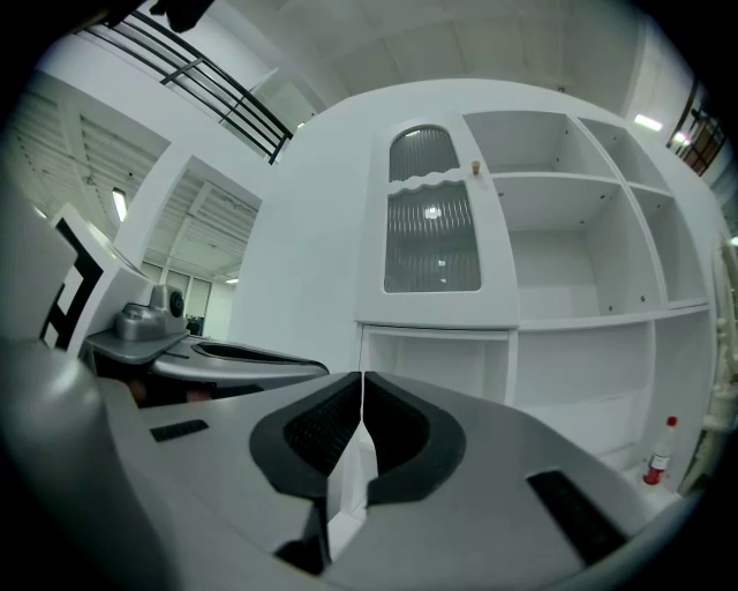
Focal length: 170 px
Prompt: Point to a glazed door, then give the depth in cm. Not visible? Then just say 'null'.
Response: (432, 242), 32.4 centimetres

